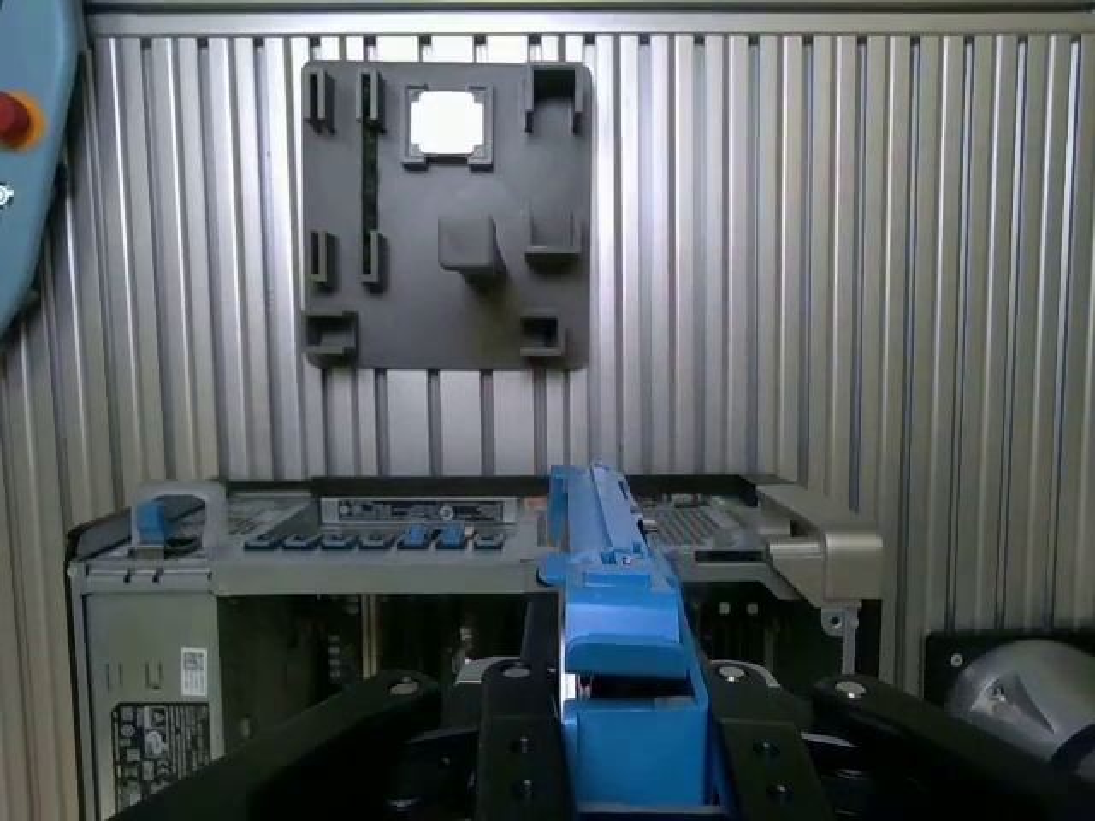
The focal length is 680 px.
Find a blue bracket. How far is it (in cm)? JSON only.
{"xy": [637, 751], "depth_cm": 10.4}
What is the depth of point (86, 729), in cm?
33.8
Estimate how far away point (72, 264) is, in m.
0.484
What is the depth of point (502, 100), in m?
0.479
